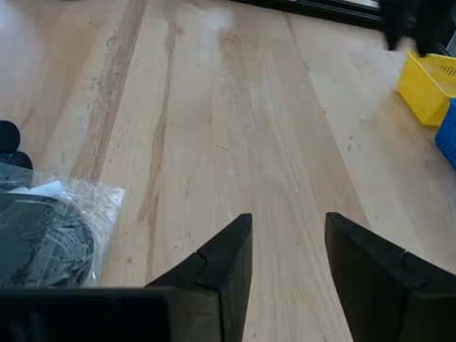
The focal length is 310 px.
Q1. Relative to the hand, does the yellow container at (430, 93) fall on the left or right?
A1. right

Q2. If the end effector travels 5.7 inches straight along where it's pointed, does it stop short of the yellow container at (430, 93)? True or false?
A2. True

